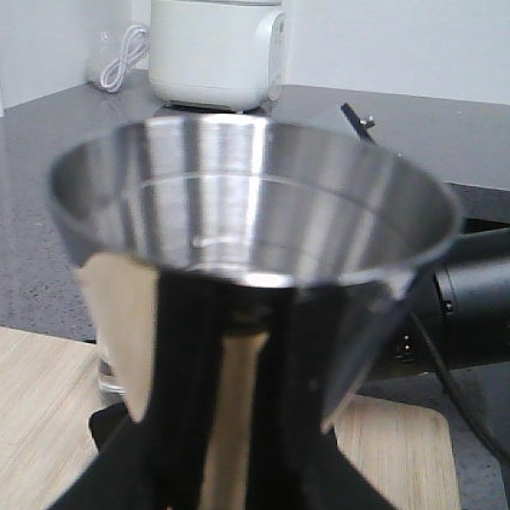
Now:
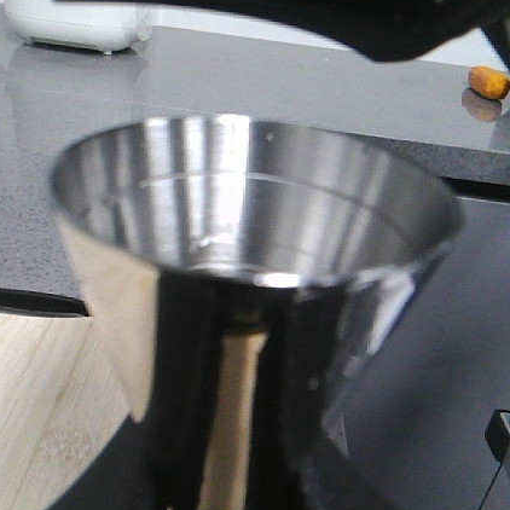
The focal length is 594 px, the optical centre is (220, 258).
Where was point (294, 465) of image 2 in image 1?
on the gripper
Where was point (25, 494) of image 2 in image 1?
out of view
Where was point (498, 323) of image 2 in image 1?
out of view
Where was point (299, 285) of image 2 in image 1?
moved
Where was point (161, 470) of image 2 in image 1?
on the gripper
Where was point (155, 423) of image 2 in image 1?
on the gripper
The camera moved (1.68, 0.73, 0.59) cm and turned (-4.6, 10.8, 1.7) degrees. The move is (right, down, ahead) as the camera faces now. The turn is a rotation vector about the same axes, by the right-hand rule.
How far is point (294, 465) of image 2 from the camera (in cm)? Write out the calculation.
Same point in image 1: it moves with the camera, so can't triangulate
Depth by eye ≈ 7.7 cm
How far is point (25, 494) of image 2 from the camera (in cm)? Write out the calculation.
Same point in image 1: out of view, so can't triangulate
Depth by eye ≈ 20.7 cm
